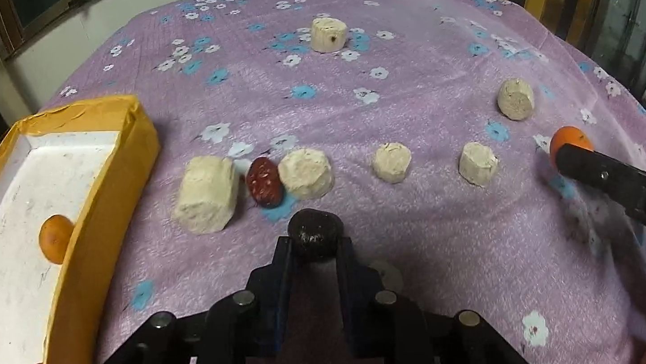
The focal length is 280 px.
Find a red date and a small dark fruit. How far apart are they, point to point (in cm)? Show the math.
Red date: at (264, 182), depth ≈ 13.9 cm
Small dark fruit: at (315, 231), depth ≈ 12.0 cm
Offset in the image plane ≈ 3.3 cm
Depth offset = 13.9 - 12.0 = 1.9 cm
Total distance = √(offset in the image plane² + depth offset²) = √(3.3² + 1.9²) = 3.8 cm
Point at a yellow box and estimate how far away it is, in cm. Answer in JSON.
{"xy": [107, 193], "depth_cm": 11.7}
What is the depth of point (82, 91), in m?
0.26
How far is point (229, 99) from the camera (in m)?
0.21
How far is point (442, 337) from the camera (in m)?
0.06
